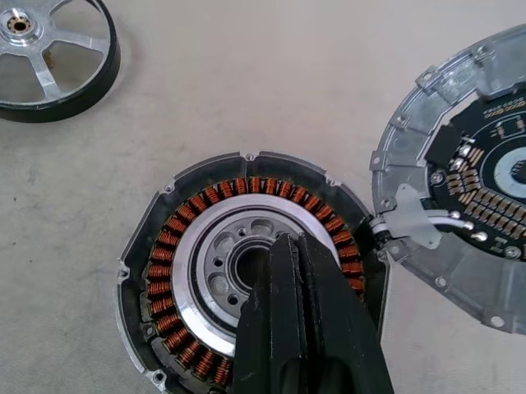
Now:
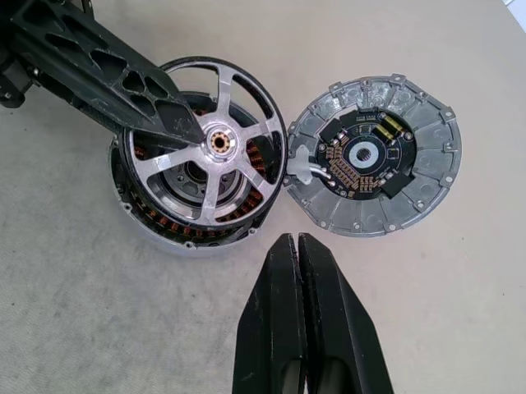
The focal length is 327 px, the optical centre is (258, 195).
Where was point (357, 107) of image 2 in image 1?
[480, 95]
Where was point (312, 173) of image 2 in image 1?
[437, 227]
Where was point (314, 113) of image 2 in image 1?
[404, 129]
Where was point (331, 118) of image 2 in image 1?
[437, 127]
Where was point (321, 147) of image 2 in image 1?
[436, 178]
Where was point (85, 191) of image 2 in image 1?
[109, 330]
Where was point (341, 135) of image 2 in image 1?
[466, 150]
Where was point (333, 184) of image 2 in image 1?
[482, 237]
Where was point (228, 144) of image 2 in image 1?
moved
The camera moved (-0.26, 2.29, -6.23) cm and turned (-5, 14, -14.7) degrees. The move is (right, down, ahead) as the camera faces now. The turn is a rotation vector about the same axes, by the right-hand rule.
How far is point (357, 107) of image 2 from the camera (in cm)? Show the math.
In image 1: (480, 95)
Lens distortion: small
With the camera's turn undone = (480, 95) rotated by (5, -14, 14.7) degrees = (401, 123)
Disparity in x = 401 - 357 = 44 px
Pixels from centre = 401 - 258 = 143 px
Depth = (focal length · move right - pixels from centre · move ahead) / disparity = (327 · (-0.26) - 143 · (-6.23)) / 44 = (-85.02 - (-890.89)) / 44 = 805.87 / 44 = 18.3 cm
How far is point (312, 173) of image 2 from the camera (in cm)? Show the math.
In image 1: (437, 227)
Lens distortion: small
With the camera's turn undone = (437, 227) rotated by (5, -14, 14.7) degrees = (335, 227)
Disparity in y = 227 - 173 = 54 px
Pixels from centre = 227 - 195 = 32 px
Depth = (focal length · move down - pixels from centre · move ahead) / disparity = (327 · 2.29 - 32 · (-6.23)) / 54 = (748.83 - (-199.36)) / 54 = 948.19 / 54 = 17.6 cm
